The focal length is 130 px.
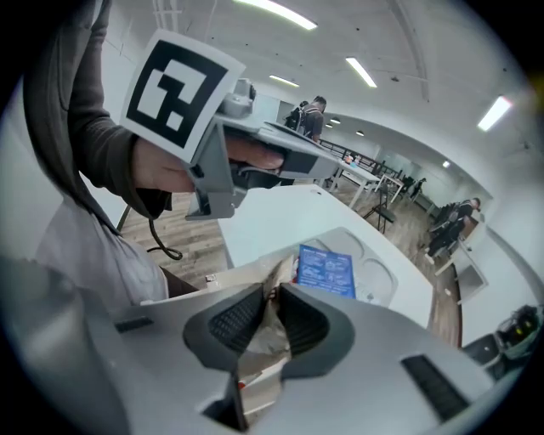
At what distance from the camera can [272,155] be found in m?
0.095

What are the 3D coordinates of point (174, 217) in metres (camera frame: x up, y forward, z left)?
(0.026, 1.353, 1.215)

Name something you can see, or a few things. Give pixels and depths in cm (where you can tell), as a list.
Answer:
- blue packet (327, 271): 18.3 cm
- crumpled pale packet (263, 341)
- tray (386, 285)

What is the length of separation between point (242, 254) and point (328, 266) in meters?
0.199

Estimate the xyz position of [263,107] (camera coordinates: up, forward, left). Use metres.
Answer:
(4.635, 4.318, 0.390)

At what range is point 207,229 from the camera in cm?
132.9

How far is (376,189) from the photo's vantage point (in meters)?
4.144

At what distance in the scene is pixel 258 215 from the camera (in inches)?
16.99

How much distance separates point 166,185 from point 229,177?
7.3 cm

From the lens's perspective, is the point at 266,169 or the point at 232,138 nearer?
the point at 232,138

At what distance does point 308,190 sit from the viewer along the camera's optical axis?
25.91 inches

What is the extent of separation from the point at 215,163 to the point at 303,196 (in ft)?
1.825

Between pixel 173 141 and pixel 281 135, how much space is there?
0.079 meters

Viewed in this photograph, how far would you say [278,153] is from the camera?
9.6 cm

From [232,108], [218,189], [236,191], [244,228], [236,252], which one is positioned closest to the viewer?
[232,108]

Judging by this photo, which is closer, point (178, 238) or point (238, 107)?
point (238, 107)

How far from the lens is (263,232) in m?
0.376

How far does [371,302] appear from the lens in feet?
0.478
